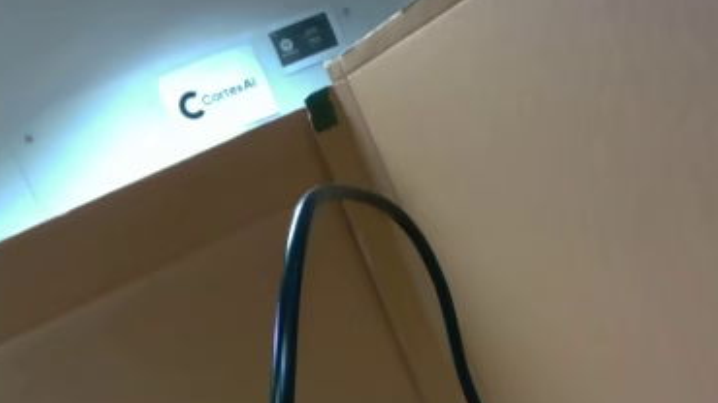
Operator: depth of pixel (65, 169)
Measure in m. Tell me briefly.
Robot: 2.522 meters from the camera.
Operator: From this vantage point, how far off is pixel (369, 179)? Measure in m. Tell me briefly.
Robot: Roughly 1.114 meters.
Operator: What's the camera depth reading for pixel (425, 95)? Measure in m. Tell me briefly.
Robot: Roughly 0.909 meters from the viewpoint.
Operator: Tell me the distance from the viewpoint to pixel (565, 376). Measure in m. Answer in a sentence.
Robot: That's 0.880 meters.
